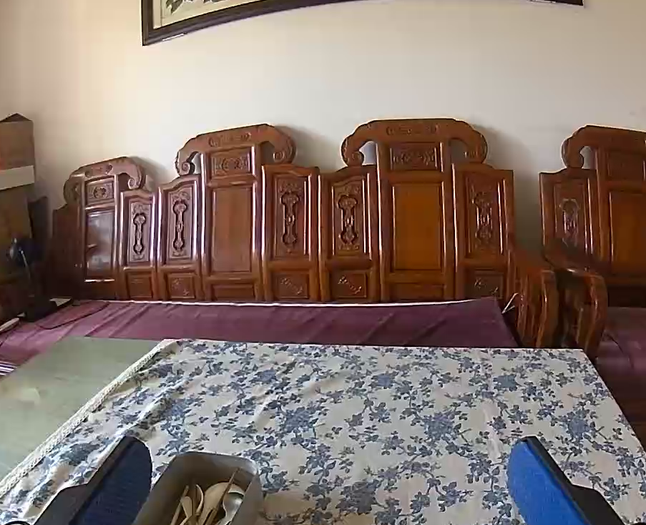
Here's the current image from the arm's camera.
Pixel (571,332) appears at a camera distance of 1.0 m.
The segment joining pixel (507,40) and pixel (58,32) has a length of 2.1 m.
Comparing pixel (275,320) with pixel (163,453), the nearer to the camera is pixel (163,453).
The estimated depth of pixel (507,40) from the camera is 1.4 m.
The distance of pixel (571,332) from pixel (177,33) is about 1.9 m.
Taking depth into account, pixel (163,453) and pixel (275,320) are 0.9 m apart.
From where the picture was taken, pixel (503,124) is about 1.5 m away.
